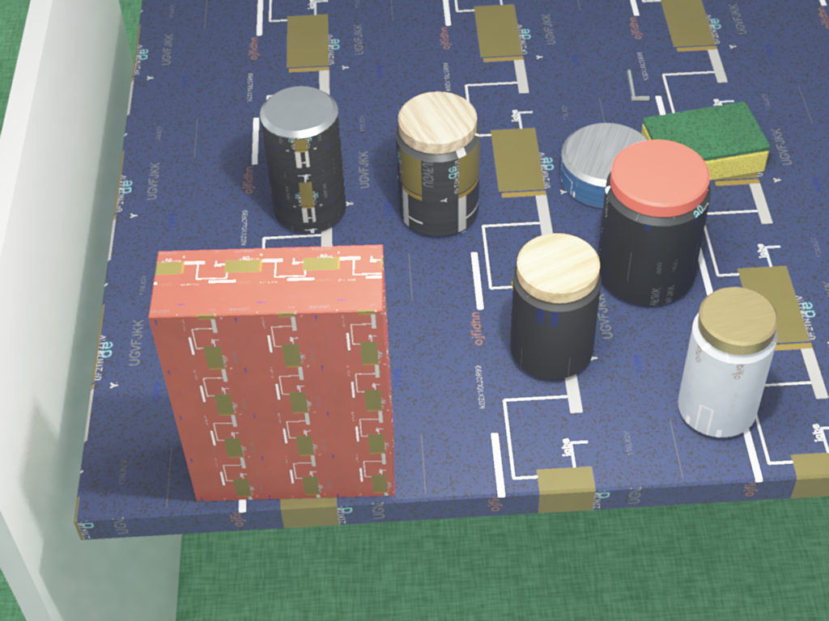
Do you think the point at (748, 65) or the box located at (278, 369) is closer to the camera?
Answer:
The box located at (278, 369)
What is the distance between the camera and the point at (332, 117) (centimetres)?
Answer:
114.2 cm
Need depth of the jar located at (438, 163) from the camera. Answer in centimetres.
Answer:
114.2 cm
How far is the can located at (303, 158) from me, looking through this camera (centimetres)?
Answer:
114.8 cm
please estimate depth for the point at (445, 111)
Answer in centimetres.
Answer:
115.2 cm
Estimate the distance from the camera to the hex key located at (632, 89). Answer in centimetres.
Answer:
133.5 cm
Checking: how far is the point at (329, 166) from my camera right now (centimetres)?
Answer:
116.7 cm
